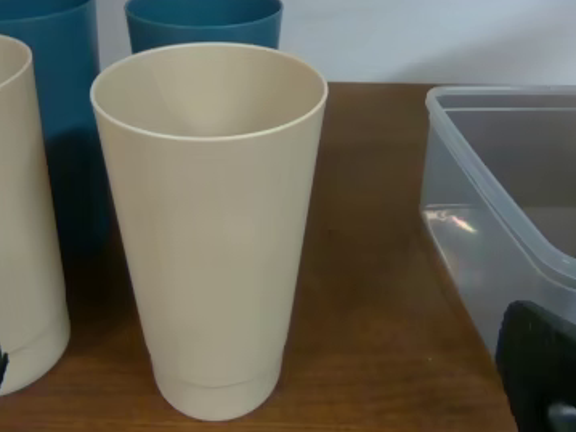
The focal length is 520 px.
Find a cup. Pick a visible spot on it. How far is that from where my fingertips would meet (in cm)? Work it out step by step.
Where the fingertips would meet: at (249, 332), depth ~ 9.5 cm
Cup: at (209, 108), depth ~ 25.2 cm
Ahead = object depth - fingertip depth = 25.2 - 9.5 = 15.7 cm
Right of the fingertips ~ -2.1 cm
Down from the fingertips ~ -5.3 cm
Distance = sqrt(ahead**2 + right**2 + down**2) = sqrt(15.7**2 + (-2.1)**2 + (-5.3)**2) = 16.7 cm
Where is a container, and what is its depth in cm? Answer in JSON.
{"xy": [522, 140], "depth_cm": 38.6}
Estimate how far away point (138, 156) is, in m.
0.17
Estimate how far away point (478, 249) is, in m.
0.30
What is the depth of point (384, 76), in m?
0.64
